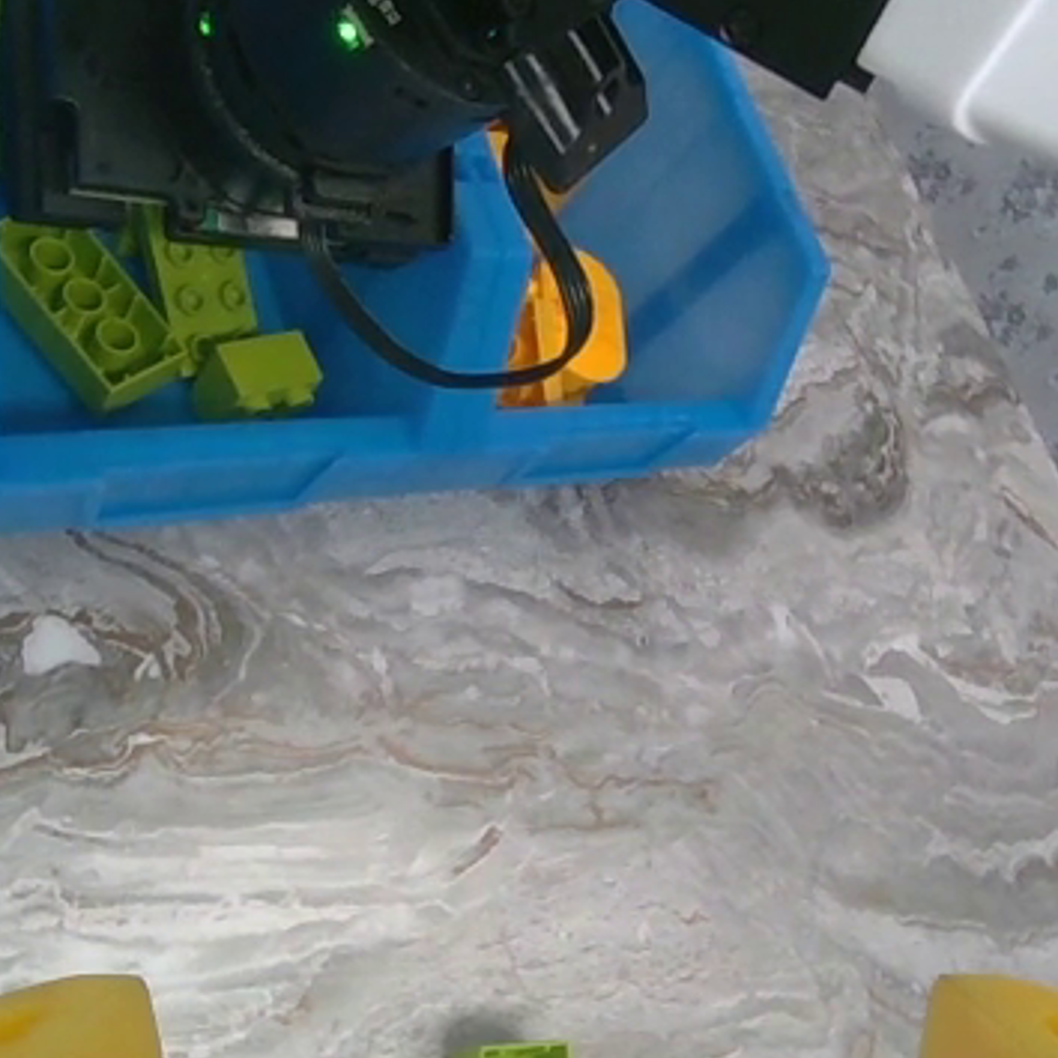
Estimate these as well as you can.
Input: Guess the length of the lime green brick at pixel x=79, y=306.
Output: about 67 mm
Input: I'd like the distance from the camera to the lime green brick at pixel x=79, y=306.
Output: about 371 mm
Input: To pick up the lime green brick at pixel x=79, y=306, how wide is it across?
Output: about 37 mm
